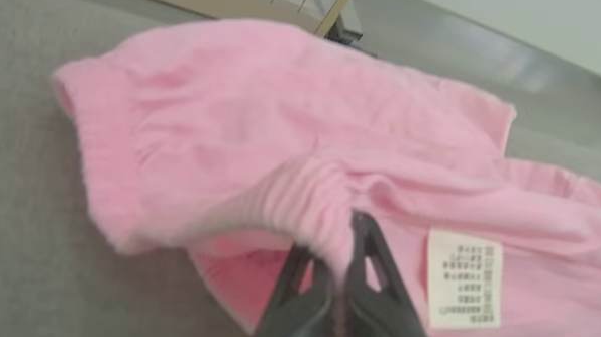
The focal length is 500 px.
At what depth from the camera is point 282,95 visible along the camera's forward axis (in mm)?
240

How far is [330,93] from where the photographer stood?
10.39 inches

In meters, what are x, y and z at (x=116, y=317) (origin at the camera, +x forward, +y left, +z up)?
(0.160, 0.060, -0.049)

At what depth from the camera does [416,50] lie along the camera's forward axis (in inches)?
42.72

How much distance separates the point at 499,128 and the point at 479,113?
0.017 metres

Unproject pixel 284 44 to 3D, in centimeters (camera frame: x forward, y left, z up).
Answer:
(26.1, 0.8, 6.5)

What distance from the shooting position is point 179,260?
18.1 centimetres

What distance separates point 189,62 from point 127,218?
81 millimetres

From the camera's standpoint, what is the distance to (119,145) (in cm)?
17.9

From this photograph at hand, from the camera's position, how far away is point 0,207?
0.164m

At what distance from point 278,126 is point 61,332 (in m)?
0.120

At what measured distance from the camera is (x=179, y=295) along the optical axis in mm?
173

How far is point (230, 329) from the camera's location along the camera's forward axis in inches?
6.87

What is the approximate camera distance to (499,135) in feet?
1.073

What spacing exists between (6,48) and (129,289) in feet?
0.376

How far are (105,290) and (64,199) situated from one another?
37 millimetres

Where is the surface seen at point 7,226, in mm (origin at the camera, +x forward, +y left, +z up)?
(161, 95, -19)
